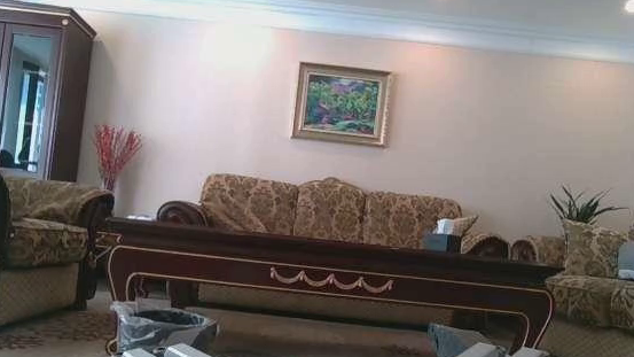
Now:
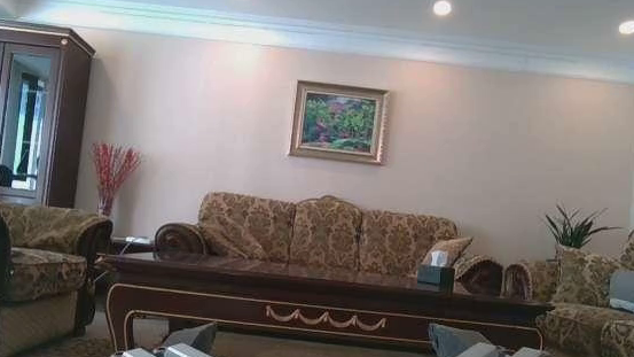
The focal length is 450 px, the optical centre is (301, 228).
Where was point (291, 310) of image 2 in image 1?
[296, 272]
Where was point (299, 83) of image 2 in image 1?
[302, 65]
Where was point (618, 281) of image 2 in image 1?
[627, 252]
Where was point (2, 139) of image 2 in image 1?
[3, 121]
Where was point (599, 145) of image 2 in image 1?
[604, 126]
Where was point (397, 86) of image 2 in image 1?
[401, 68]
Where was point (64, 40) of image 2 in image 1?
[65, 21]
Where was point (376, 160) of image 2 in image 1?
[379, 142]
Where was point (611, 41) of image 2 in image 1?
[617, 21]
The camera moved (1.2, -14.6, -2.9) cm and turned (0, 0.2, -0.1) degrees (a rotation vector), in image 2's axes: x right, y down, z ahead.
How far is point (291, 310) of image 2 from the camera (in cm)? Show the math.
Match in image 1: (296, 272)
Lens distortion: small
With the camera's turn undone = (296, 272) rotated by (0, -0.2, 0.1) degrees = (294, 272)
Parallax in y = 272 - 310 = -38 px
Pixels from centre = 272 - 228 = 44 px
Depth = (focal length * move down - pixels from centre * move ahead) / parallax = (450 * (-14.6) - 44 * (-2.9)) / (-38) = (-6570 - (-127.6)) / (-38) = -6442.4 / (-38) = 169.5 cm
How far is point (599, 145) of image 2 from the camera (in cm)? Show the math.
Match in image 1: (604, 126)
Lens distortion: small
With the camera's turn undone = (604, 126) rotated by (0, -0.2, 0.1) degrees = (602, 127)
Parallax in y = 127 - 145 = -18 px
Pixels from centre = 127 - 228 = -101 px
Depth = (focal length * move down - pixels from centre * move ahead) / parallax = (450 * (-14.6) - (-101) * (-2.9)) / (-18) = (-6570 - 292.9) / (-18) = -6862.9 / (-18) = 381.3 cm
